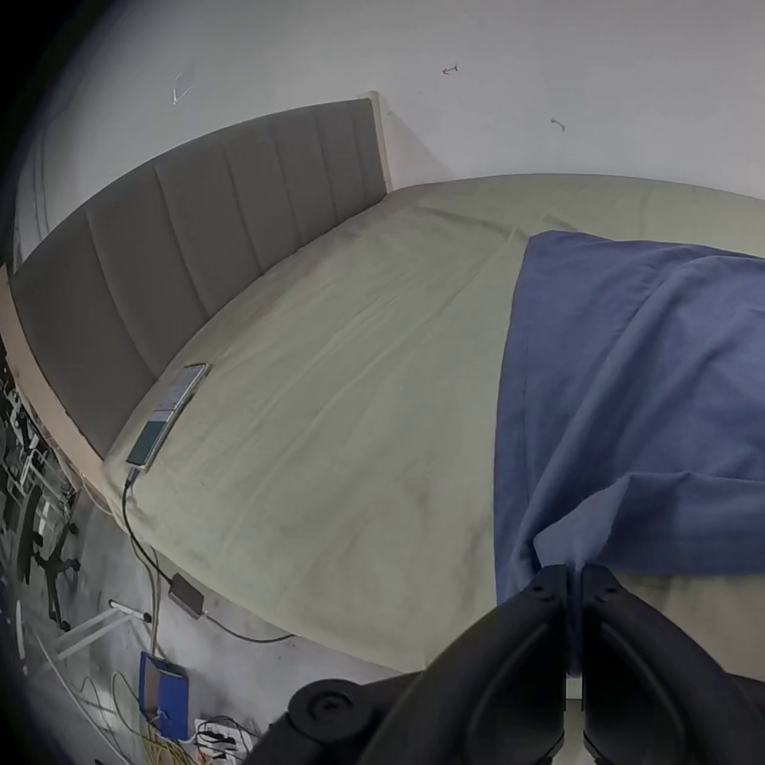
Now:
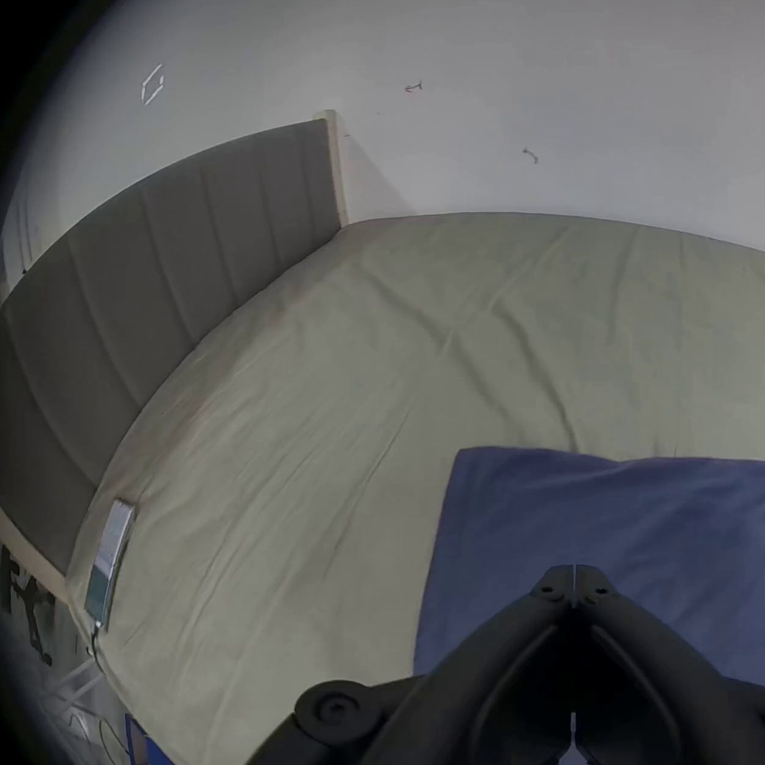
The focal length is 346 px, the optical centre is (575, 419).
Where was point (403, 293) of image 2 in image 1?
[465, 215]
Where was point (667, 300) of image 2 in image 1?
[685, 218]
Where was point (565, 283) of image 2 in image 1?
[600, 207]
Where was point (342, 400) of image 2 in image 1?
[429, 265]
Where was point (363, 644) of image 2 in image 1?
[453, 376]
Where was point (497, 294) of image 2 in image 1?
[545, 212]
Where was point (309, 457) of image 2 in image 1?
[403, 293]
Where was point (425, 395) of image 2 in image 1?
[499, 257]
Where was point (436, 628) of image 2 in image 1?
[521, 358]
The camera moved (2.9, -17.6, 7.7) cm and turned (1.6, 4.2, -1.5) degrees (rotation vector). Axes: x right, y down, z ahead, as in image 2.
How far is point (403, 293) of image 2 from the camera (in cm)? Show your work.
In image 1: (465, 215)
Lens distortion: too large to triangulate
Estimated depth ≈ 47.3 cm
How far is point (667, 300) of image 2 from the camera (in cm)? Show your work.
In image 1: (685, 218)
Lens distortion: too large to triangulate
Estimated depth ≈ 52.7 cm
